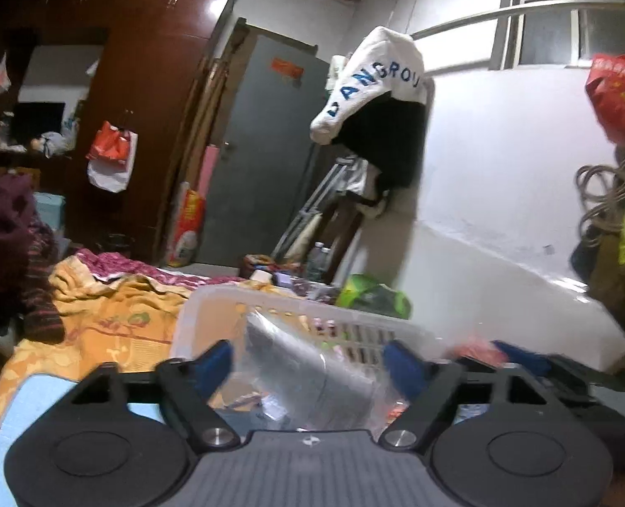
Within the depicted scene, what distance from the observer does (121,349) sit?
60.2 cm

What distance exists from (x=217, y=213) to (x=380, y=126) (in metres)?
1.713

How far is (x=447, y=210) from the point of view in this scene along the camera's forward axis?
1.038 meters

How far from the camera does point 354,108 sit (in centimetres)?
98.9

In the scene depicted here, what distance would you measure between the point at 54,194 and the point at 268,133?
1793mm

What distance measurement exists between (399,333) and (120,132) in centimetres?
217.1

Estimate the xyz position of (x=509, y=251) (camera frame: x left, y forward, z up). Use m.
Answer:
(-0.570, 0.764, 0.016)

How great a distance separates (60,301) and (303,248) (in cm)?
129.6

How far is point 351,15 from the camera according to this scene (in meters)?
2.350

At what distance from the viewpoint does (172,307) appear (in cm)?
88.2

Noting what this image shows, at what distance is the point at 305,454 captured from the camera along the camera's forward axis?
0.054 meters

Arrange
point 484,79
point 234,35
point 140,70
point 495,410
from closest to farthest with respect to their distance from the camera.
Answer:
1. point 495,410
2. point 484,79
3. point 140,70
4. point 234,35

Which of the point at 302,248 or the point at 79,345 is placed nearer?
the point at 79,345

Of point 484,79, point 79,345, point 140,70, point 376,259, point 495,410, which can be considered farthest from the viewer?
point 140,70

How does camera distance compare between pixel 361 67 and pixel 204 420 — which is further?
pixel 361 67

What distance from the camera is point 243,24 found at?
7.029 ft

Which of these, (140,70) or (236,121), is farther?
(236,121)

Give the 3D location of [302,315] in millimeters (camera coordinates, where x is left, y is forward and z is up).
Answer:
(10, 306, -62)

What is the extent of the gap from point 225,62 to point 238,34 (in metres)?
0.329

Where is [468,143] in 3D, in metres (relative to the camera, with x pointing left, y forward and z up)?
(-0.569, 0.981, 0.411)

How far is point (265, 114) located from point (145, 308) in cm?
198.9

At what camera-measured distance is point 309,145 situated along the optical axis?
255.8 centimetres

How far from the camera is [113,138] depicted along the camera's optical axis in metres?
1.676
